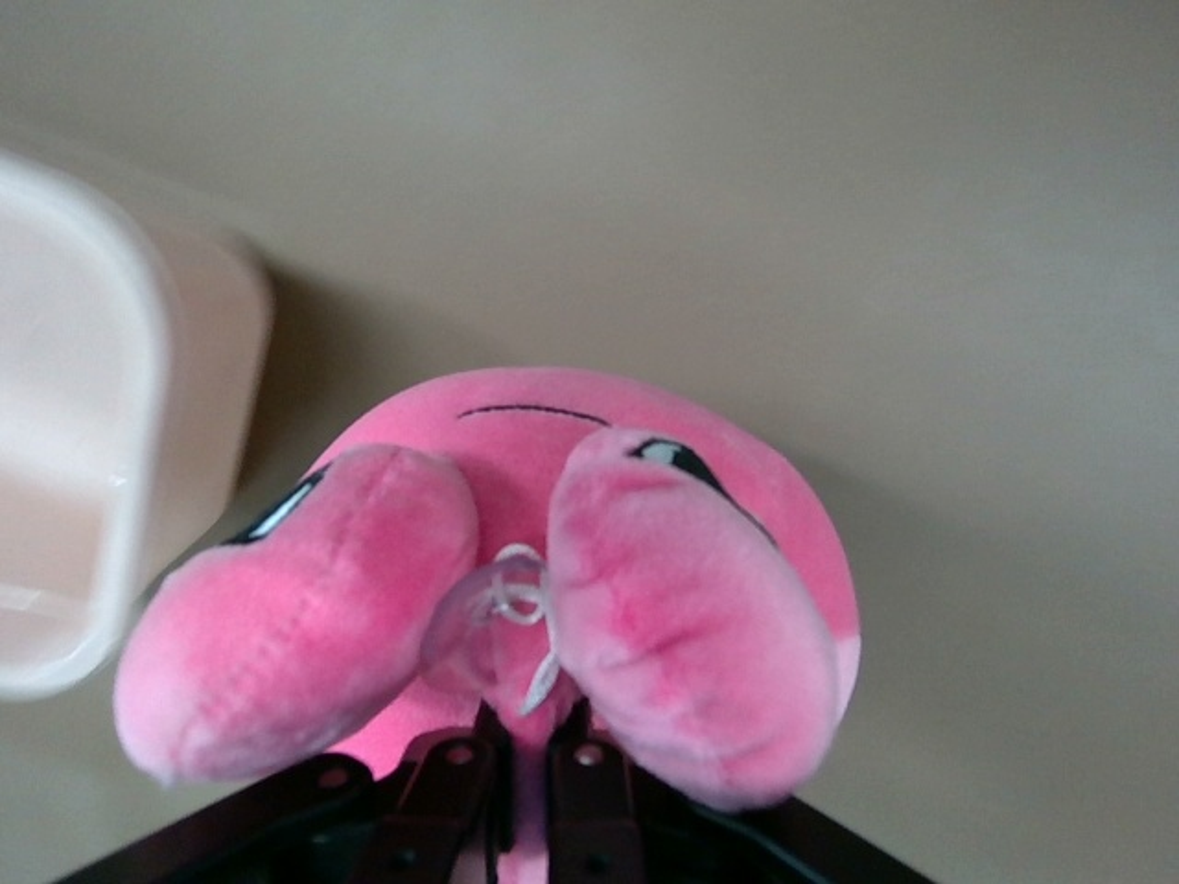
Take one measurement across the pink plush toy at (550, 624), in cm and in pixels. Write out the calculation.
Real size ≈ 9.7 cm
Edge pixels: (239, 534), (842, 710)
Size in the image = √((842 - 239)² + (710 - 534)²) = 628 px
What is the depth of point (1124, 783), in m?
0.474
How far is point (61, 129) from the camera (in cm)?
38.8
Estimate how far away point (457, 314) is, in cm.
40.7
